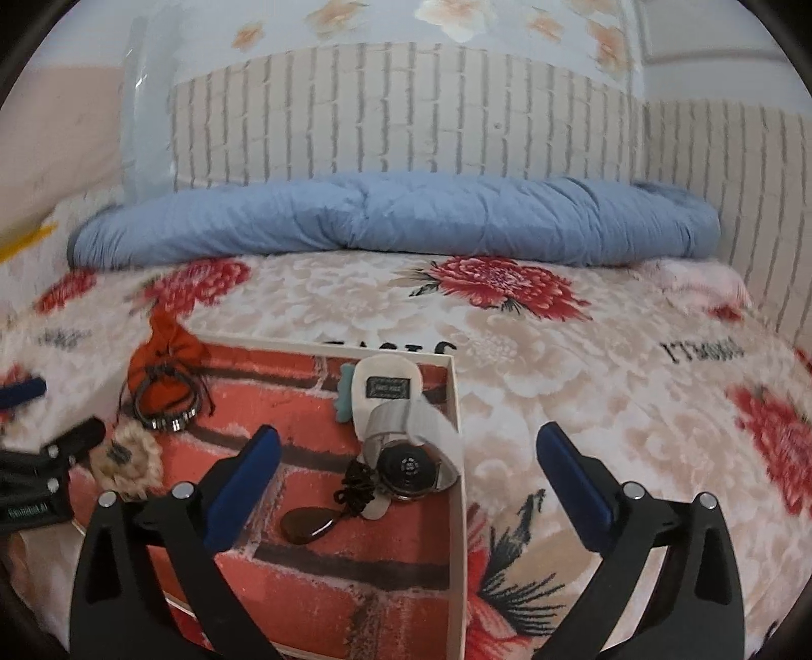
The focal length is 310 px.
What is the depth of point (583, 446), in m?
0.214
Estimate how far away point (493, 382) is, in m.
0.291
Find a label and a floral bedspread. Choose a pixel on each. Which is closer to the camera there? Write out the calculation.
Label: pixel (379, 386), depth ≈ 22.7 cm
Floral bedspread: pixel (633, 369), depth ≈ 29.8 cm
Compare the depths: 22.7 < 29.8
Answer: label
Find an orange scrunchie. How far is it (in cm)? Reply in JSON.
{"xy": [173, 344], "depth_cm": 24.1}
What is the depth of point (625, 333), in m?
0.373
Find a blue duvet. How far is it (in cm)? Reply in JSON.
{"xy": [553, 221], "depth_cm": 58.5}
